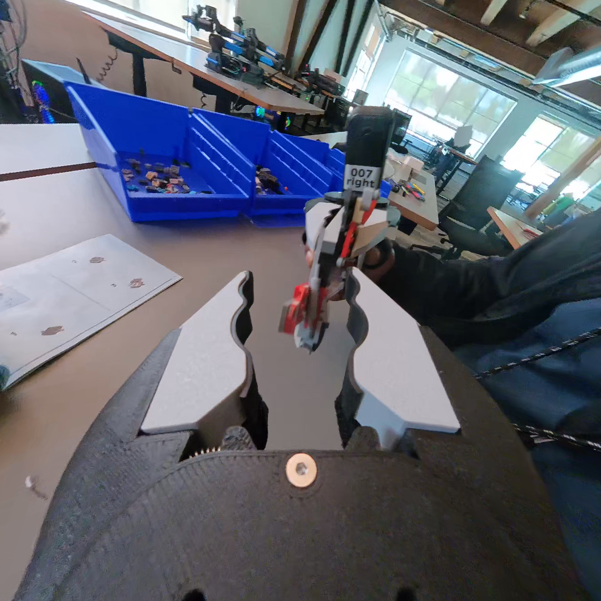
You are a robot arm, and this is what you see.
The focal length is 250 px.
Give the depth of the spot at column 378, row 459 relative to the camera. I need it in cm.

5.2 centimeters.

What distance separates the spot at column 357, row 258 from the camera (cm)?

22.3 centimeters.

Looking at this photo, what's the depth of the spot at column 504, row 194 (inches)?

91.1 inches.

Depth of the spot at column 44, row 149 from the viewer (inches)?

17.6 inches.

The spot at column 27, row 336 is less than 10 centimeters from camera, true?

No.

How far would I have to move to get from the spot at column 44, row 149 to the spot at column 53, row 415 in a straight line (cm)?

50.4 centimeters.

